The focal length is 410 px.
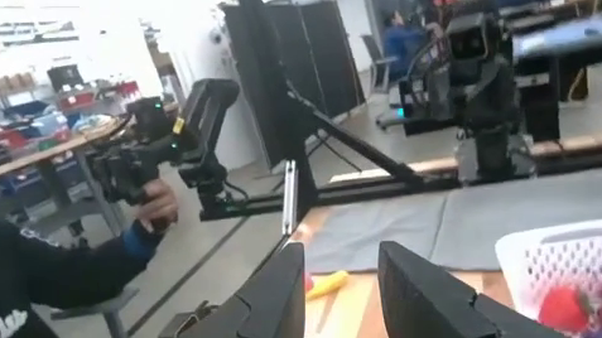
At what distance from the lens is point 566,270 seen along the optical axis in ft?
1.26

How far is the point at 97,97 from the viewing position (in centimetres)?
388.2

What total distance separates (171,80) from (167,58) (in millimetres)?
211

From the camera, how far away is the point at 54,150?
9.218ft

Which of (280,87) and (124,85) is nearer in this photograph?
(280,87)

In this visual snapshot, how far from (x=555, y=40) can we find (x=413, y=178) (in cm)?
60.7

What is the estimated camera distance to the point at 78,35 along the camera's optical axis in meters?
3.98

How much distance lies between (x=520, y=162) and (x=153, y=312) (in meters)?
2.11

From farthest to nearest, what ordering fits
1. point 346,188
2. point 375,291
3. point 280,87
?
point 346,188, point 280,87, point 375,291

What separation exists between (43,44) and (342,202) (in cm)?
421.5

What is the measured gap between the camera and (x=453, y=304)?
0.07 meters

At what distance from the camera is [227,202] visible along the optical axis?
3.103ft

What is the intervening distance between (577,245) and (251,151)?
12.243ft

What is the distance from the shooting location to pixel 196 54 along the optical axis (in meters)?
3.96

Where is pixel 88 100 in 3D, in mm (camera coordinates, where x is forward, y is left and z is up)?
(3836, 1972, 638)

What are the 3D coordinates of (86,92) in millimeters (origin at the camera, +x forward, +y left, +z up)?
(3825, 1990, 706)

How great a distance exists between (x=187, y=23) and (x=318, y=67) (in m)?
1.65

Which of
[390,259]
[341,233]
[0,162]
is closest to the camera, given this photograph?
[390,259]

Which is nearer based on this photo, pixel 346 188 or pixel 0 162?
pixel 346 188

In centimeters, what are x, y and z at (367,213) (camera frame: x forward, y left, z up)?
(73.8, -12.1, -8.1)

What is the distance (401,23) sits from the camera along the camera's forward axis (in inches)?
179.46

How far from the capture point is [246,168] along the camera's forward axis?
4.06 m

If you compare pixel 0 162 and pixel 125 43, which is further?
pixel 125 43
